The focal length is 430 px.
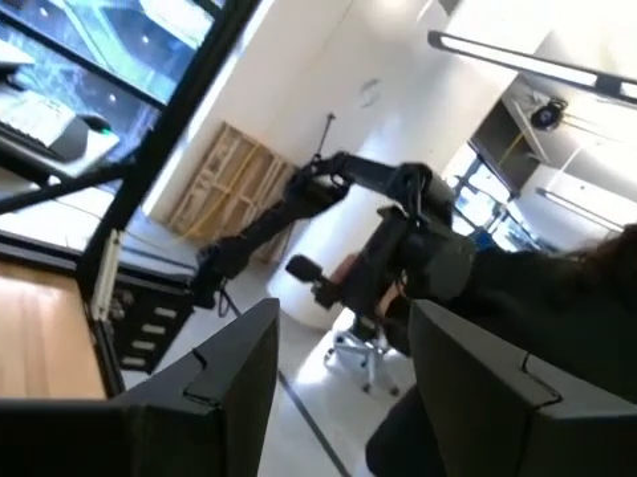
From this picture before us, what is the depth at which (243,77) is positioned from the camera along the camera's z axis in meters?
3.356

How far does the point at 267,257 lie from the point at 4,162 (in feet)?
11.291

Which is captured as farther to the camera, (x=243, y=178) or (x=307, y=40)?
(x=243, y=178)

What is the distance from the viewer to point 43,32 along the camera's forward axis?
9.139 ft

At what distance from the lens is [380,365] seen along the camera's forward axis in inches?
141.38

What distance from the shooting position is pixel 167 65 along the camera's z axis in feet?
10.809

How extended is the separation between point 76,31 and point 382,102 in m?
2.349

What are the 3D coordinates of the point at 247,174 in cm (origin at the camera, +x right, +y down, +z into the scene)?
(-62.7, -56.5, 376.7)

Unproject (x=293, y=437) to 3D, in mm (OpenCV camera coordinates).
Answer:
(-130, 1048, 2232)

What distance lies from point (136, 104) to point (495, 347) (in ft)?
12.117

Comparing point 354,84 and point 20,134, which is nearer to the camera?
point 20,134

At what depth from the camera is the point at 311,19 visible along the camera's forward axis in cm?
328.3

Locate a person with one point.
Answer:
(619, 318)

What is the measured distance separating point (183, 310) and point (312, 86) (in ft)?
9.657

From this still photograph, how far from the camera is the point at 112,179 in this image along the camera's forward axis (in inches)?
26.77

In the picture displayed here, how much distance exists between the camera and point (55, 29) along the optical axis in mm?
2812

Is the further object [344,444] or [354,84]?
[354,84]

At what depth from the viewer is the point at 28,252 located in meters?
0.682
